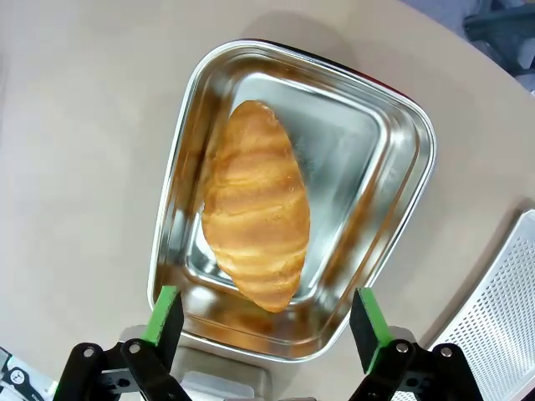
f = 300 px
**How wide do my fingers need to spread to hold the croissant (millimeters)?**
63mm.

